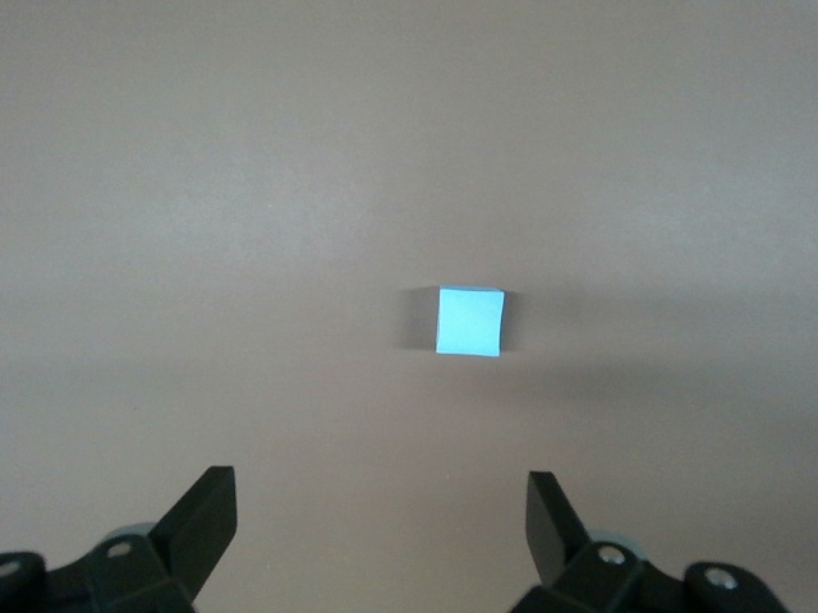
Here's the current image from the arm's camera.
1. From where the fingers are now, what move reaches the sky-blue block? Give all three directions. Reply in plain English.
6.3 centimeters right, 3.2 centimeters up and 30.5 centimeters forward in the hand's frame.
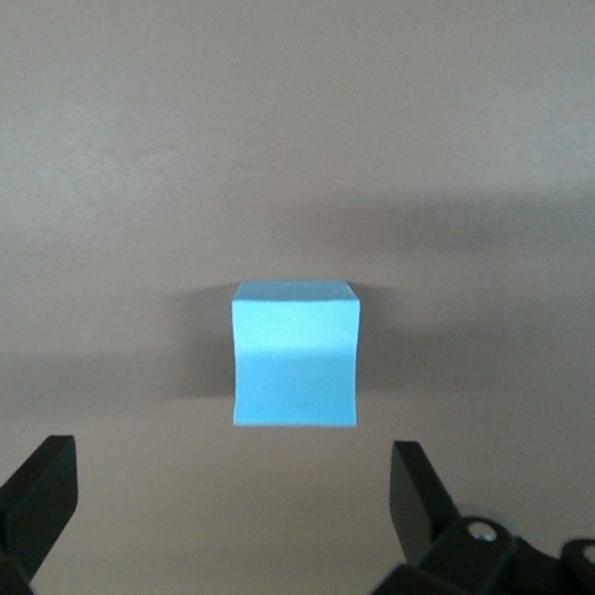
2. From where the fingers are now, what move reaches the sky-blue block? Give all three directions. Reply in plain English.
2.3 centimeters right, 2.9 centimeters up and 8.4 centimeters forward in the hand's frame.
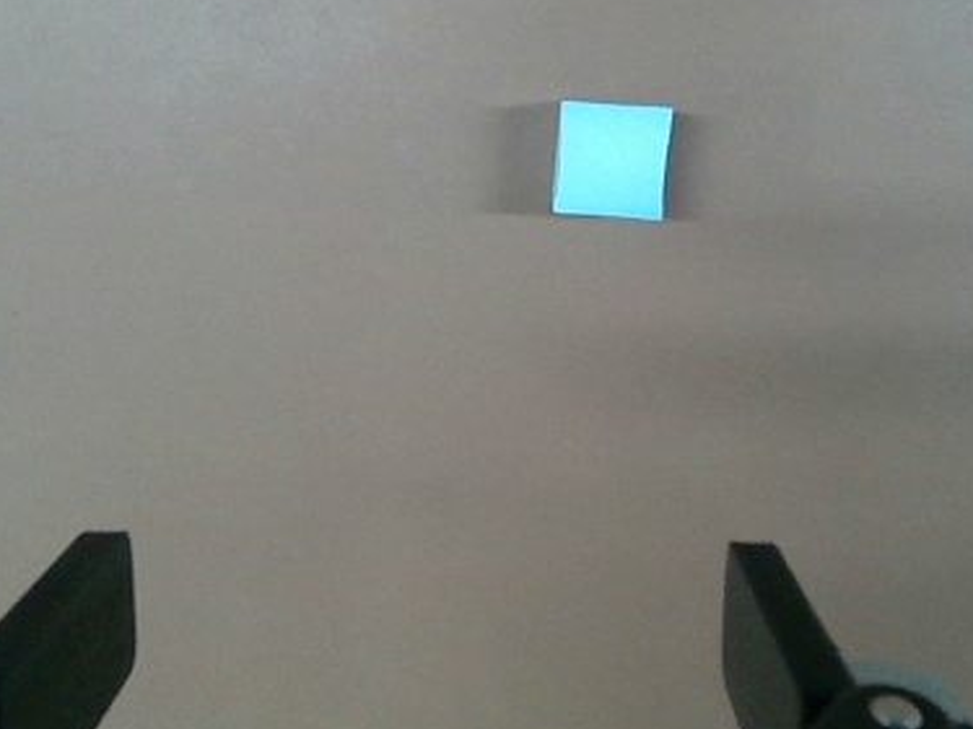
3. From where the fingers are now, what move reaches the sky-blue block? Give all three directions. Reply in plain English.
7.6 centimeters right, 6.9 centimeters up and 38.9 centimeters forward in the hand's frame.
